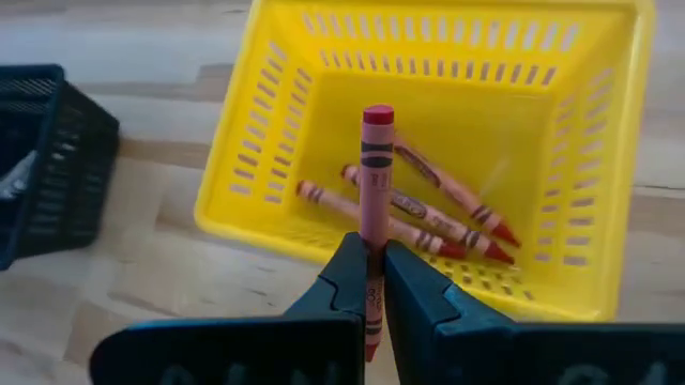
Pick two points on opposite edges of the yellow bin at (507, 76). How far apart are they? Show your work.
Physical size ≈ 15.4 cm
Opposite edges: (222, 111), (633, 165)
Apparent size = √((633 − 222)² + (165 − 111)²) = 415 px
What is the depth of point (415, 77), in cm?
18.5
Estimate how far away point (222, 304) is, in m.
0.198
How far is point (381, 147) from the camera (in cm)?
8.8
